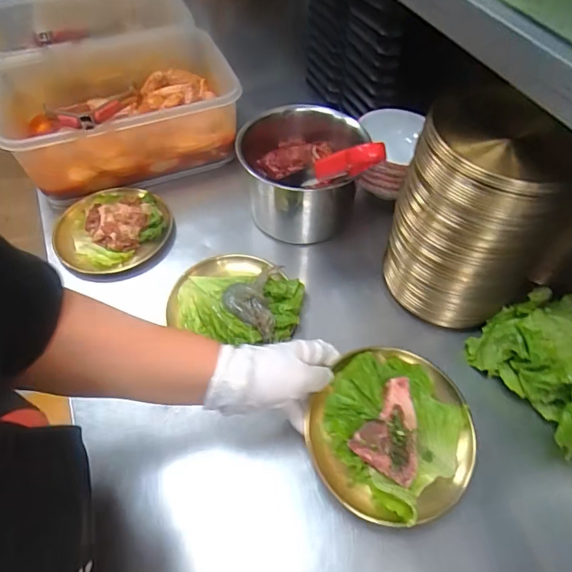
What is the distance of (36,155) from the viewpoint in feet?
2.070

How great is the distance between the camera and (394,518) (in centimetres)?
38.9

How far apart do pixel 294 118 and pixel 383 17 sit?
0.170 meters

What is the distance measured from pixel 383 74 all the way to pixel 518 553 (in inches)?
23.82

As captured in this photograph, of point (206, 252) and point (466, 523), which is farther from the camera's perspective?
point (206, 252)

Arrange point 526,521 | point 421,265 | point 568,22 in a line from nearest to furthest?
point 568,22 → point 526,521 → point 421,265

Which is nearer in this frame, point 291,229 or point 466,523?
point 466,523

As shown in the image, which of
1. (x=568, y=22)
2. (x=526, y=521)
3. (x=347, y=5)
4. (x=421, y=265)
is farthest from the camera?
(x=347, y=5)

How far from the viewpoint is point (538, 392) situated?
46.9cm

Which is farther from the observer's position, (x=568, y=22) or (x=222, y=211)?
(x=222, y=211)

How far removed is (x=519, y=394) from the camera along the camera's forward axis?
1.572 ft

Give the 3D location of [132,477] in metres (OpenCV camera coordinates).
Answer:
(-0.163, 0.202, 0.456)

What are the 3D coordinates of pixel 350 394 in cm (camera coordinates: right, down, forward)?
(6.6, 11.1, 44.1)

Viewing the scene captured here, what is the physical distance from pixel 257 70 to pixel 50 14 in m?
0.509

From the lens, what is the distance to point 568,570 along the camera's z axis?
0.398 meters

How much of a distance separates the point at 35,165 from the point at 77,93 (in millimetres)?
252

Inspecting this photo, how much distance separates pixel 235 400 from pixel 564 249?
465 millimetres

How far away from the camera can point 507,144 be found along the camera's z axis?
0.425m

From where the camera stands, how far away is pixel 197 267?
0.589 meters

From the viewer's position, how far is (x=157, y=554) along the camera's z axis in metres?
0.415

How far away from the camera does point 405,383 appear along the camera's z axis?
44.6cm

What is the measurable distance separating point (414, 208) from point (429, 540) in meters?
0.346

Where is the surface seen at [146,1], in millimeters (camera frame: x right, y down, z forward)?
(-289, -592, 895)
